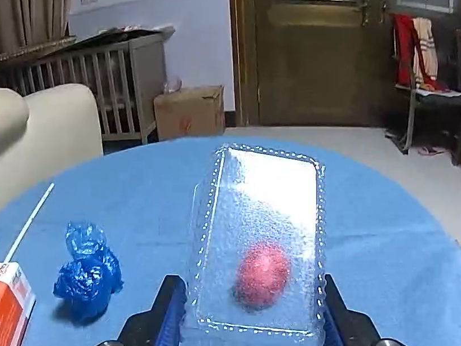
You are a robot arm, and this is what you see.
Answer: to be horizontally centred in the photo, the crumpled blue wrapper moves right.
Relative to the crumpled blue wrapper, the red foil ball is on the right in the image.
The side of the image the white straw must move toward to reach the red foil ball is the right.
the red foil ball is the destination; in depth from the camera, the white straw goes closer
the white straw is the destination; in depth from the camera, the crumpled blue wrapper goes farther
